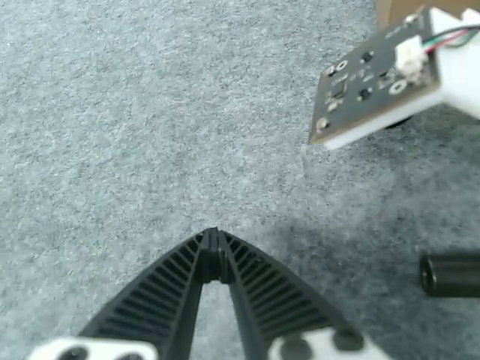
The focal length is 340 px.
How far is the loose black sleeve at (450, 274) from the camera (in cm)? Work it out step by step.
Real size ≈ 1.7 cm
Edges: (450, 255), (450, 296)
Apparent size = 296 − 255 = 41 px
Depth = focal length × real size / apparent size = 340 × 1.7 / 41 = 14.1 cm
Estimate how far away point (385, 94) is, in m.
0.122
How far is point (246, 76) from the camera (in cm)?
24.0
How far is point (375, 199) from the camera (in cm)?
17.8
